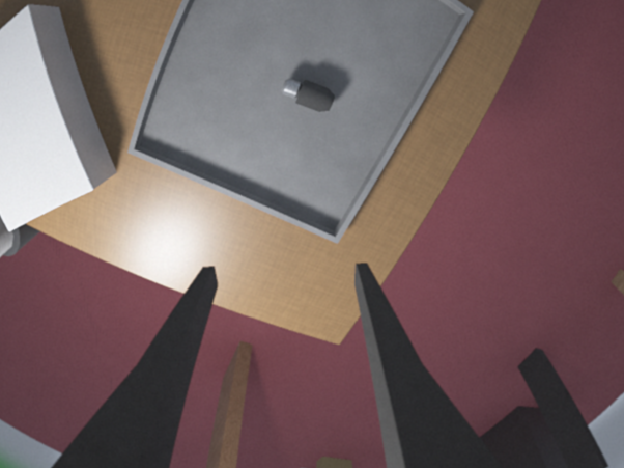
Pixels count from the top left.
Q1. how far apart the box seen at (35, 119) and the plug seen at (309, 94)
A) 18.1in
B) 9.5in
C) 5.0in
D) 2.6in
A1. B)

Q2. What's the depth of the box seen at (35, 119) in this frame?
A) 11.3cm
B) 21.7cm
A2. B)

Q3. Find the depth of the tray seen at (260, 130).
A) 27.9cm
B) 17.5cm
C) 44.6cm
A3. A)

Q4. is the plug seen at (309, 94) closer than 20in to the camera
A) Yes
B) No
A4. A)

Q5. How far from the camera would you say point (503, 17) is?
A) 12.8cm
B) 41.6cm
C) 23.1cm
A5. C)

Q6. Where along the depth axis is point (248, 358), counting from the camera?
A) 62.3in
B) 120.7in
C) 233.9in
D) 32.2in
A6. A)

